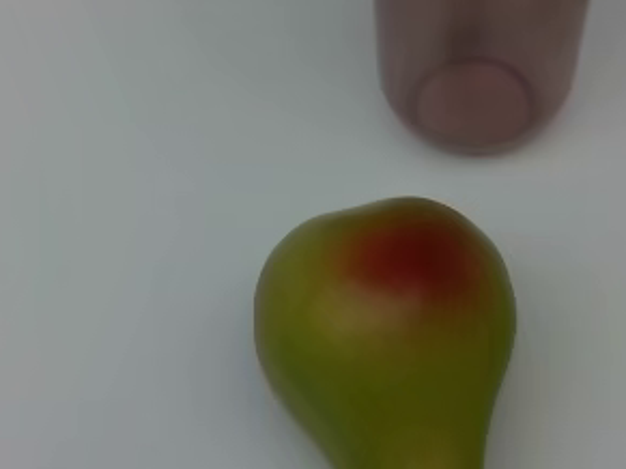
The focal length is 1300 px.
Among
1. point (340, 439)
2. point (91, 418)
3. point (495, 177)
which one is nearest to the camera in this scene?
point (340, 439)

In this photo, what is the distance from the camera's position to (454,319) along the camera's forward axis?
337 millimetres

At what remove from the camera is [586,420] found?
0.379 metres

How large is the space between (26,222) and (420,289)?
15.2 cm

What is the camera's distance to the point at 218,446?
1.241 ft

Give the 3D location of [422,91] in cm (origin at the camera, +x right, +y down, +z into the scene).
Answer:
(3.5, -4.5, 41.2)

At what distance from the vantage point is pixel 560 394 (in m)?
0.384

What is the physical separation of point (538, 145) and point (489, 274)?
0.344 ft

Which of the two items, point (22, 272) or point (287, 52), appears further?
point (287, 52)

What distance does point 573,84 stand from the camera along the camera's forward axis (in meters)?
0.440

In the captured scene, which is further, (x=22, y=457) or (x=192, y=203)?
(x=192, y=203)

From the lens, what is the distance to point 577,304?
40.2cm

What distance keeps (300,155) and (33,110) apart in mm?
96

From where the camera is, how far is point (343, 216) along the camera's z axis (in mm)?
360

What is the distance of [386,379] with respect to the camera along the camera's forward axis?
0.334 metres

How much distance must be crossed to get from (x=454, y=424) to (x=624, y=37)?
191 mm

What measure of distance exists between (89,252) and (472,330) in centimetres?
14.0

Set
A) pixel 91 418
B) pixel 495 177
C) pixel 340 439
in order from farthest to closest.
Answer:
pixel 495 177
pixel 91 418
pixel 340 439

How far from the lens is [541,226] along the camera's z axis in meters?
0.420

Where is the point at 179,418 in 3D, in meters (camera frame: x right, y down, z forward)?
(-0.039, 0.054, 0.384)

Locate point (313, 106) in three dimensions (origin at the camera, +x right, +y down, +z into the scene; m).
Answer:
(0.000, -0.045, 0.453)

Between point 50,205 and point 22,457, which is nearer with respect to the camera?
point 22,457

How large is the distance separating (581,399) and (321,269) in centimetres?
9.5
